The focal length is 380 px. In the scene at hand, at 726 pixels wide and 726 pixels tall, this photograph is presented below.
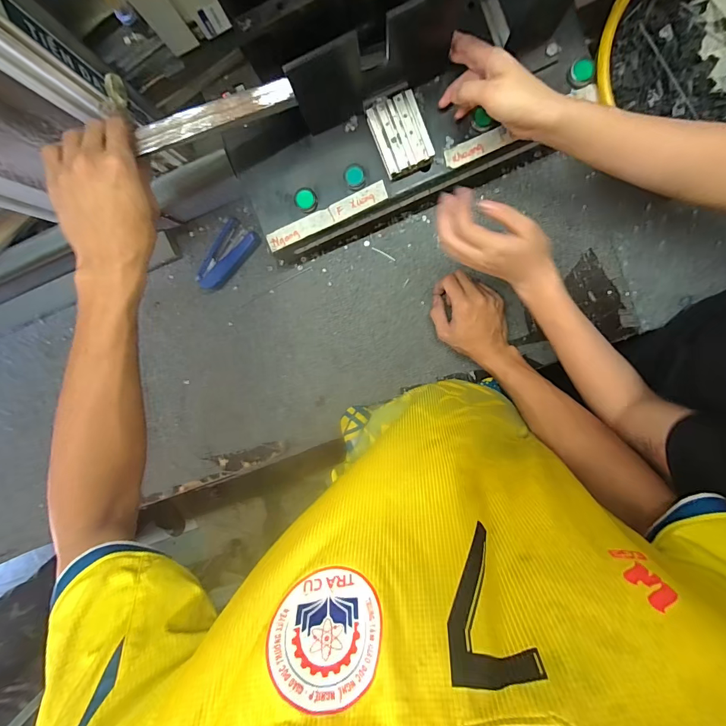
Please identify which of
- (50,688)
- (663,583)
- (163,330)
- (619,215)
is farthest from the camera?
(163,330)

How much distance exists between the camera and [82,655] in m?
0.25

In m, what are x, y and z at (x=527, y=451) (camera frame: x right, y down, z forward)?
(0.169, 0.091, 0.388)

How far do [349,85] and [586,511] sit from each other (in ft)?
1.68

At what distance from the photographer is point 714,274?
536mm

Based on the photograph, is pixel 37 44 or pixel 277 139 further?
pixel 277 139

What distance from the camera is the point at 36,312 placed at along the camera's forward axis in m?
0.62

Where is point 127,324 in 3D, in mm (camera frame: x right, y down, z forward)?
(-222, -36, 355)

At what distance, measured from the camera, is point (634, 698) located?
0.17 metres

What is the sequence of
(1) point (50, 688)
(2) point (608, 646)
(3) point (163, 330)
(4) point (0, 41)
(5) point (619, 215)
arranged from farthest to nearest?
(3) point (163, 330)
(5) point (619, 215)
(4) point (0, 41)
(1) point (50, 688)
(2) point (608, 646)

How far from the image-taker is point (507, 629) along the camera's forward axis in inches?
7.80

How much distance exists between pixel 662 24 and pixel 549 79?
0.409ft

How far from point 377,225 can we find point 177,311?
0.34 m

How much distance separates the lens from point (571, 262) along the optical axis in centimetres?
55.4

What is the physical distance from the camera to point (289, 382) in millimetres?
607

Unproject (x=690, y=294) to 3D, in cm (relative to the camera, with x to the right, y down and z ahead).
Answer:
(46.5, -9.7, 53.6)

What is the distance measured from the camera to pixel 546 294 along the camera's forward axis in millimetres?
444

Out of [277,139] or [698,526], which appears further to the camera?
[277,139]

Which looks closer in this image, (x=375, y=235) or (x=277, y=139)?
(x=277, y=139)

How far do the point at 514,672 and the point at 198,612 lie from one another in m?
0.23

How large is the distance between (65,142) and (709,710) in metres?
0.57

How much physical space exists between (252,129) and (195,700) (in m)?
0.56

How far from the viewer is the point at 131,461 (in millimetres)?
367
